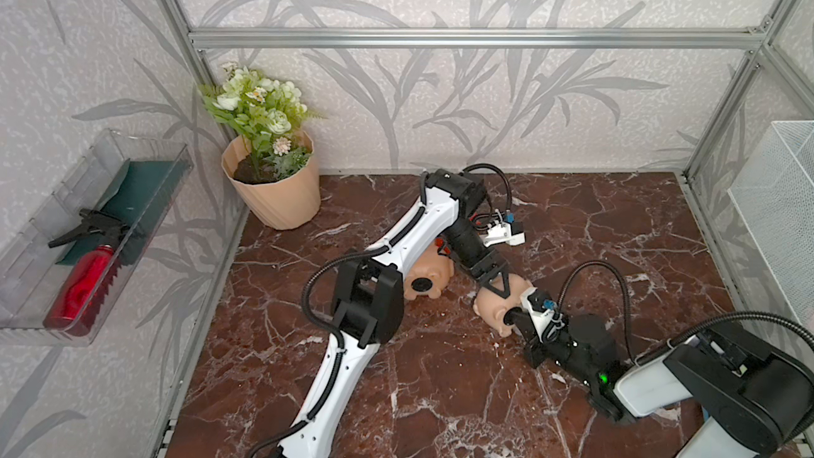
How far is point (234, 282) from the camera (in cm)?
102.1
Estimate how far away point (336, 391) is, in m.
0.654
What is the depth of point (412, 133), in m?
1.180
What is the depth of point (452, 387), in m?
0.874
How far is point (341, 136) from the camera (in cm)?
118.5
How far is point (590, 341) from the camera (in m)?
0.701
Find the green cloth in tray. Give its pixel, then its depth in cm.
(133, 211), 72.5 cm
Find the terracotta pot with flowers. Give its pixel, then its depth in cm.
(273, 168), 100.1 cm
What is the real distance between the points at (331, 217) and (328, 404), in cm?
56.8
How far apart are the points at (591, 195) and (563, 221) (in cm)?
12.4
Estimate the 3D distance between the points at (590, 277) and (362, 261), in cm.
57.9
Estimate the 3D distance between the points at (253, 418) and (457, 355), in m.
0.390
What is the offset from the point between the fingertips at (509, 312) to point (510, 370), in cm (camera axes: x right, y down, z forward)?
0.2, 11.0, -0.3
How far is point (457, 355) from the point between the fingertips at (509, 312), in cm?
13.5
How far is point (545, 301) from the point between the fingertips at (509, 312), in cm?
14.1
